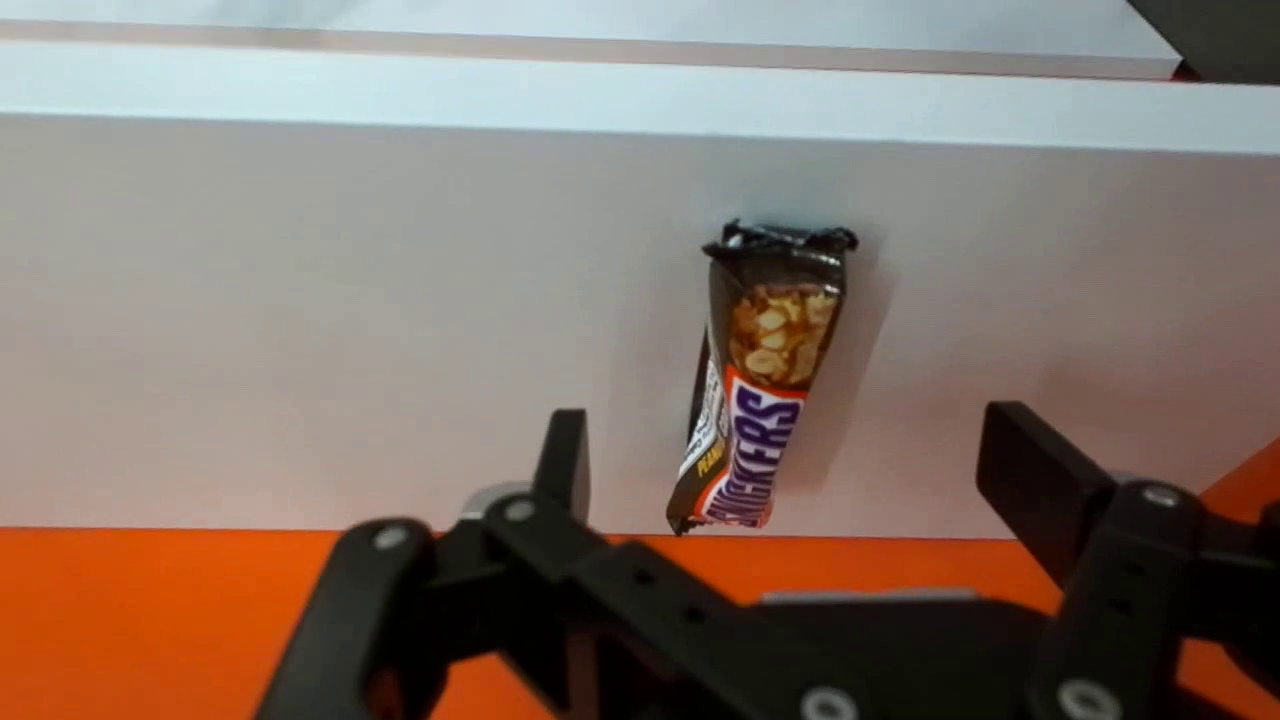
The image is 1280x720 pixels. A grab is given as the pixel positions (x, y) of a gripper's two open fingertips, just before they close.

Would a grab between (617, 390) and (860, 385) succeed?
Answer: Yes

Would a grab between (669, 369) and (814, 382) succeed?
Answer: Yes

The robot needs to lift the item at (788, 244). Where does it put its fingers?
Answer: [[662, 382], [818, 389]]

